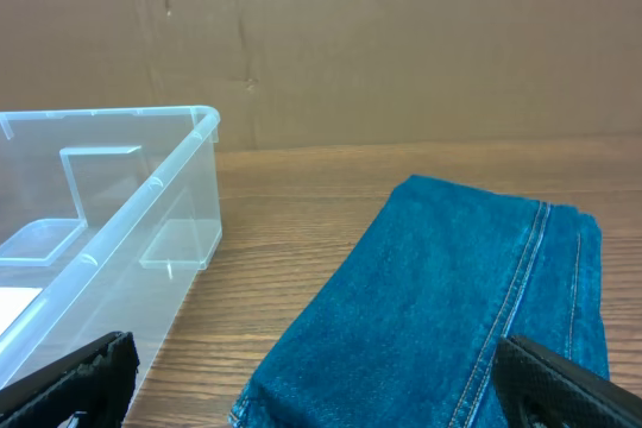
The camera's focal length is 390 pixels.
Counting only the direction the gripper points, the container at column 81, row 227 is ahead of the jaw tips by 325 mm.
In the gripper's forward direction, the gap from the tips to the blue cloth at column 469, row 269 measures 177 mm.
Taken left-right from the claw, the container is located 273 mm left.
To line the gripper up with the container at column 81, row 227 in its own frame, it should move 273 mm left and 130 mm down.
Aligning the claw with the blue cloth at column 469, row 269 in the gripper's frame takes 116 mm right and 89 mm down.
